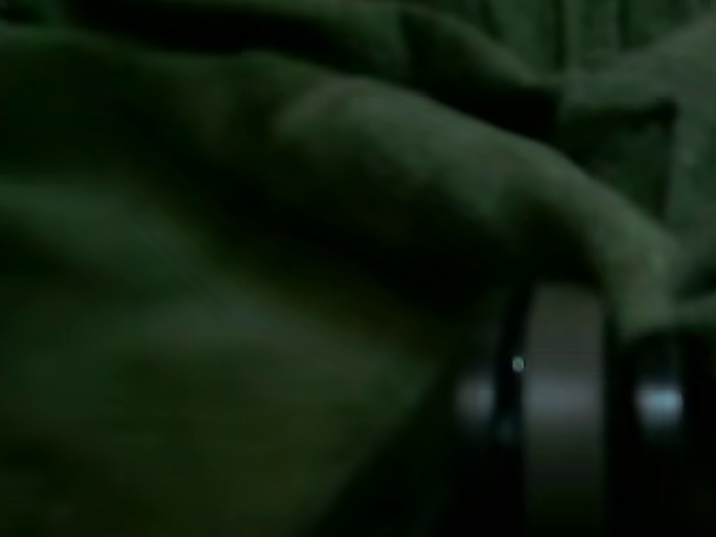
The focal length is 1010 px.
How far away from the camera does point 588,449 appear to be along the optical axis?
0.09m

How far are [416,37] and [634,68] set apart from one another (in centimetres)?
4.3

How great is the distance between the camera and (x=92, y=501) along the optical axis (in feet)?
0.73

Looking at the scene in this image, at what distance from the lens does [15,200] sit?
243mm

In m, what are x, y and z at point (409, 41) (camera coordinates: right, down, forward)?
(0.011, -0.044, 0.206)

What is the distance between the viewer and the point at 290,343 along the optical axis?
0.679ft

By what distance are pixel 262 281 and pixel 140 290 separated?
28mm

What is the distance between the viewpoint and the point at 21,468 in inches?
9.20

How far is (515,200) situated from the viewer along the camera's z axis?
16.7 centimetres

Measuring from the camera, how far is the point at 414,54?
0.674 ft

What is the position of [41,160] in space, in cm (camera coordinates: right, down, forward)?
(-6.5, -2.2, 24.4)

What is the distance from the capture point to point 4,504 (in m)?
0.24

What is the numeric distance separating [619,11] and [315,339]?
8.8 centimetres

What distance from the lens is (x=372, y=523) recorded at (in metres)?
0.08

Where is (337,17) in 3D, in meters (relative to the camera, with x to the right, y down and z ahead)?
(-0.002, -0.049, 0.212)
